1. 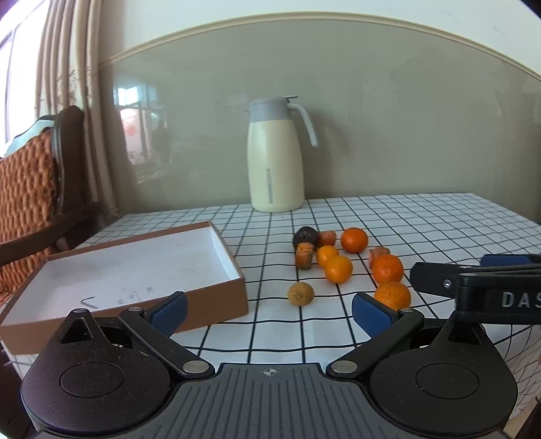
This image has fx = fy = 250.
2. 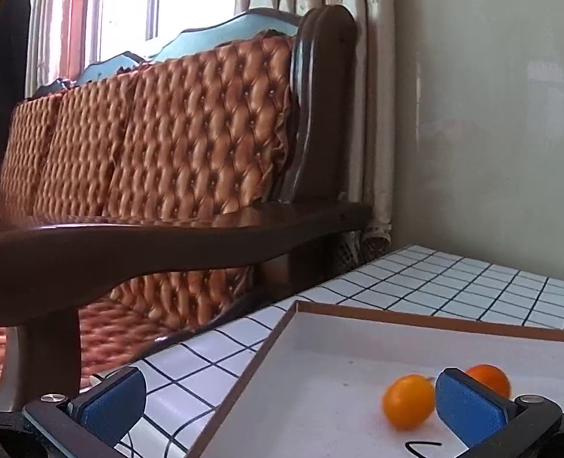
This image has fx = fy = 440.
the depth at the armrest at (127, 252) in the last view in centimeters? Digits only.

38.4

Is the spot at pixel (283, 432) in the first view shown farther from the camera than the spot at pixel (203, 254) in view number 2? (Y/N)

N.

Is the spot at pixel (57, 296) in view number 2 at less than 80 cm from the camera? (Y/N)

Y.

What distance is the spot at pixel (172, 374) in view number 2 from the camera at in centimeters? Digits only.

32.6

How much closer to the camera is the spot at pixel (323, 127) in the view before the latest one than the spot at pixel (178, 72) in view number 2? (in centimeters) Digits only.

20.6

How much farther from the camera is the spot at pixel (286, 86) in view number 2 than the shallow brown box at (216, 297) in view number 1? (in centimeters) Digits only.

43.7

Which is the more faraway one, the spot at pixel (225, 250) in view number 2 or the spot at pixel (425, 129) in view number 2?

spot at pixel (425, 129) in view number 2

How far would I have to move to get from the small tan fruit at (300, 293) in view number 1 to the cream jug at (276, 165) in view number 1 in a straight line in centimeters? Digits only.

36.6

